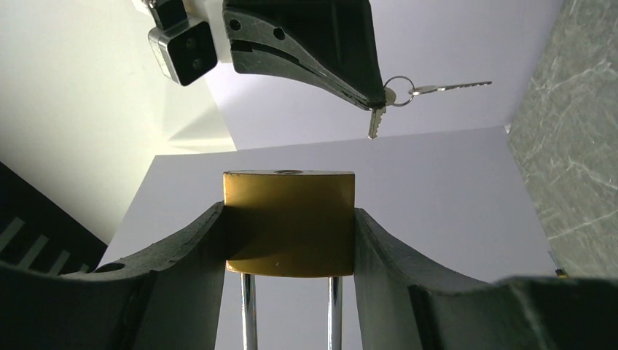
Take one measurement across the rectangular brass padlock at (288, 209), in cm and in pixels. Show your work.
Physical span: about 4.5 cm
Edges: (288, 170), (288, 276)
Span in pixels = 276 - 170 = 106 px
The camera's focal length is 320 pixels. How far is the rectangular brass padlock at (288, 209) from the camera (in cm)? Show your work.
Distance from the camera = focal length * physical span / span in pixels = 320 * 4.5 / 106 = 13.6 cm
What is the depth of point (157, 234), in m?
0.959
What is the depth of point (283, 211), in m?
0.131
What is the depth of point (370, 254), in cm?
10.0
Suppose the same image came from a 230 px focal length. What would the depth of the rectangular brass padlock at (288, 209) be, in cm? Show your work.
Distance from the camera = focal length * physical span / span in pixels = 230 * 4.5 / 106 = 9.8 cm
